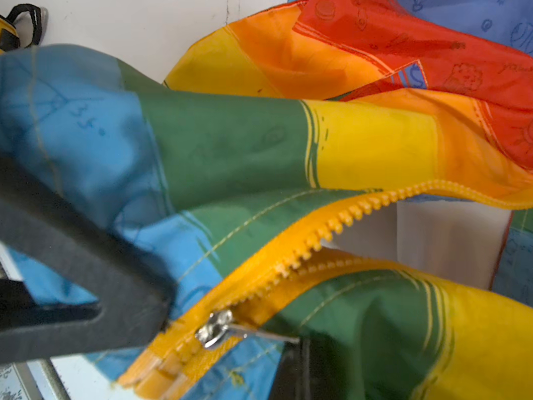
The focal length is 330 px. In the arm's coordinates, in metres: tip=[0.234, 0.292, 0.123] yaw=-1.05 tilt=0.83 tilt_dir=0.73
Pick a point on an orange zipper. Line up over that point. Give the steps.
Orange zipper: at (175, 360)
Spot straight below the gripper: (339, 326)
Error right in the picture ≈ -0.028 m
Error up in the picture ≈ 0.001 m
Picture right, in the arm's axes = (cos(yaw), sin(yaw)) = (cos(-1.05), sin(-1.05)) = (0.498, -0.867)
Picture up, in the arm's axes = (-sin(yaw), cos(yaw)) = (0.867, 0.498)
Move = error right × picture right + error up × picture up = -0.028 × (0.498, -0.867) + 0.001 × (0.867, 0.498) = (-0.013, 0.025) m
Target = tip + move = (0.234, 0.292) + (-0.013, 0.025) = (0.221, 0.317) m
Length of the move = √((-0.013)² + 0.025²) = 0.028 m
Lined up before the move (within 0.02 m)? 0.028 ≥ 0.02, so no
